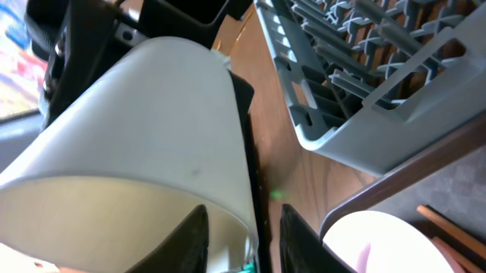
- the grey dish rack at (375, 108) up/down from approach axis (gripper frame): 0.6 inches up.
- the grey dish rack at (375, 108) depth estimate: 7.1 inches.
- lateral correction for the grey dish rack at (375, 108): Right.
